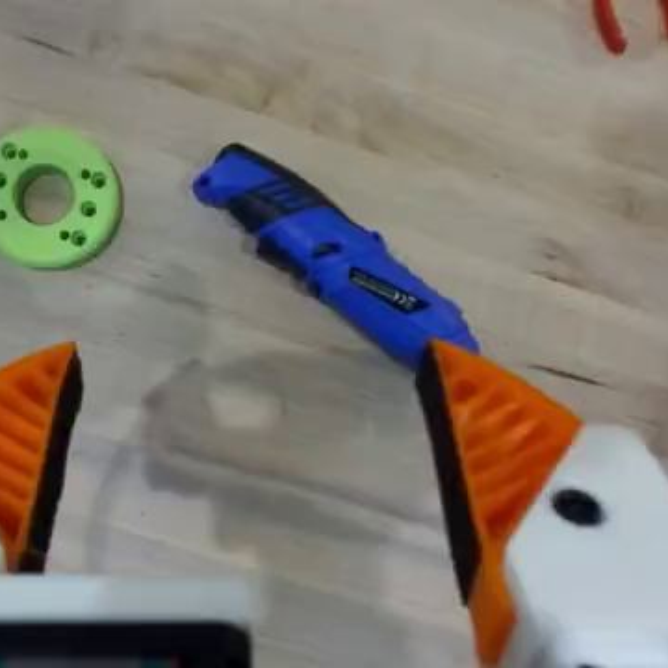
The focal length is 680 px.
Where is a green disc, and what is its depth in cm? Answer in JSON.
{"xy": [38, 151], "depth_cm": 41.7}
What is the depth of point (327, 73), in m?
0.45
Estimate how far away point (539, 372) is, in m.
0.45
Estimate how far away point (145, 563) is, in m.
0.42
